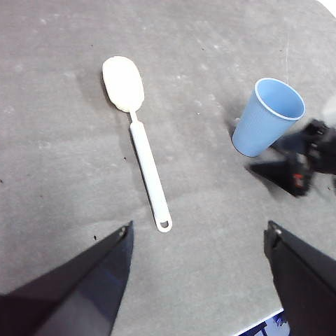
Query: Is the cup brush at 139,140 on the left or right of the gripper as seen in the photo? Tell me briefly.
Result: For the cup brush at 139,140, it's left.
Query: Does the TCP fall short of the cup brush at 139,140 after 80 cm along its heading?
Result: no
